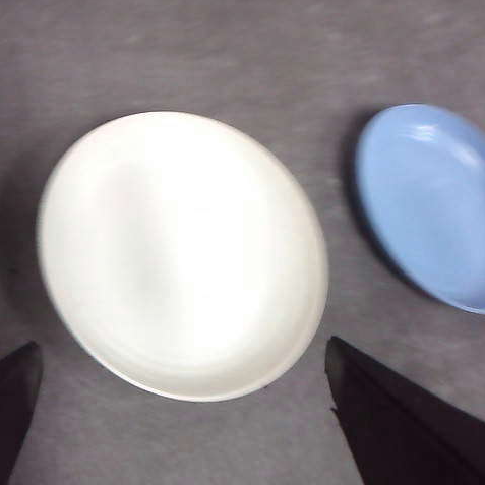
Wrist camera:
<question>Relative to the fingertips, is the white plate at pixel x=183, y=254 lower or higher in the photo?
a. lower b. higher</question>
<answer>b</answer>
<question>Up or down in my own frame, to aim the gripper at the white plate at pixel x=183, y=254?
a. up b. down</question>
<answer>b</answer>
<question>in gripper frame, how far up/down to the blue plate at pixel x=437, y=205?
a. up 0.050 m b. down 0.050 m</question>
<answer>b</answer>
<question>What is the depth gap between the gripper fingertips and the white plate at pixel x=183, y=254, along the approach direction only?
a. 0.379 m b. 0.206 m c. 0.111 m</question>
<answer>b</answer>
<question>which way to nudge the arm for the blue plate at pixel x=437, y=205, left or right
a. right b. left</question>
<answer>a</answer>
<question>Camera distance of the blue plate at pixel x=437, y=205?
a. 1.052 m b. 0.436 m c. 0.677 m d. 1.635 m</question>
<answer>b</answer>
